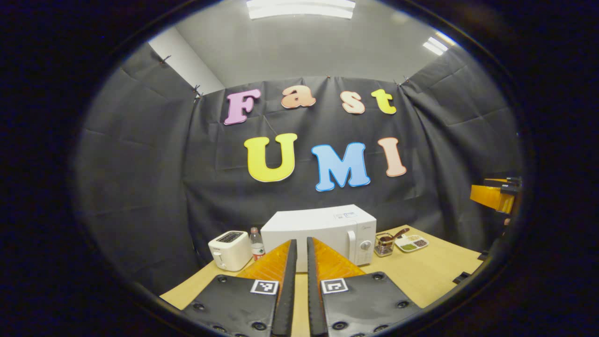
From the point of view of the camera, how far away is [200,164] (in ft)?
2.920

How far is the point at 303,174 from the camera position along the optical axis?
3.051 ft

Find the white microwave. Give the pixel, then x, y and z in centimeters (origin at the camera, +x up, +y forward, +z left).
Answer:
(334, 231), at (-25.6, 49.8, -12.9)

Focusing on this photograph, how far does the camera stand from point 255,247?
598mm

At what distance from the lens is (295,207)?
2.932 feet

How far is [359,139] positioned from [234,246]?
1.054 metres

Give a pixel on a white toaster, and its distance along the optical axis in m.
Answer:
[229, 251], 0.506 m

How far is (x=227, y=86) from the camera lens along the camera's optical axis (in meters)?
2.395

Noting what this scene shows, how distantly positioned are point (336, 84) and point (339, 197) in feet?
3.530

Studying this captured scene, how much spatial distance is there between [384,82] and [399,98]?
25.2cm

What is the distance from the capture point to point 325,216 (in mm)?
620

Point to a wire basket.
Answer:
(383, 245)

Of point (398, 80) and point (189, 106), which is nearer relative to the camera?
point (189, 106)

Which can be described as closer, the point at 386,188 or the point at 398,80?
the point at 386,188

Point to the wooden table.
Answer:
[420,274]

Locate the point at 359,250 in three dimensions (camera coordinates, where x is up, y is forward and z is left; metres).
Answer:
(-0.367, 0.489, -0.242)

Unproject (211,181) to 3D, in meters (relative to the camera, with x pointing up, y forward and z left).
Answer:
(-0.082, 0.877, 0.588)

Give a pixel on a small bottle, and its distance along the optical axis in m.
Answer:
(256, 243), 0.607 m

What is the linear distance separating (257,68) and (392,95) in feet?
7.458

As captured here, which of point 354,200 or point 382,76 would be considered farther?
point 382,76

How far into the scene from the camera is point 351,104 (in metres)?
1.046

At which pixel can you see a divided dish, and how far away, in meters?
(412, 243), 0.538 meters

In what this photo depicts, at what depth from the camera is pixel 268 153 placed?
0.946 m
